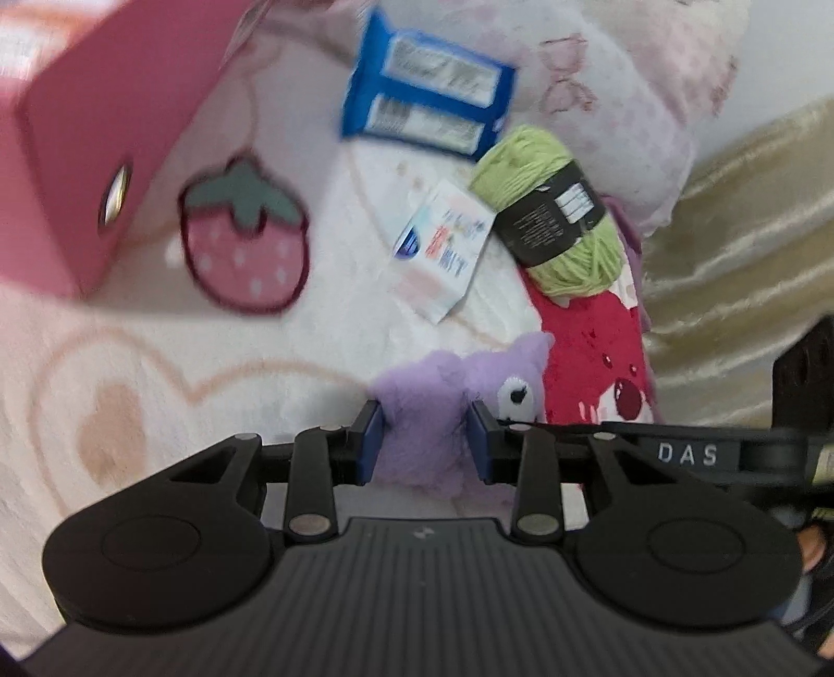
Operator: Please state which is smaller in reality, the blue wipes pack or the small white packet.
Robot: small white packet
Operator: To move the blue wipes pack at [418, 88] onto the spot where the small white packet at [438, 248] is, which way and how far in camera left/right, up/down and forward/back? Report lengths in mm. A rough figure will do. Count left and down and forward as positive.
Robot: [-11, 106, -11]
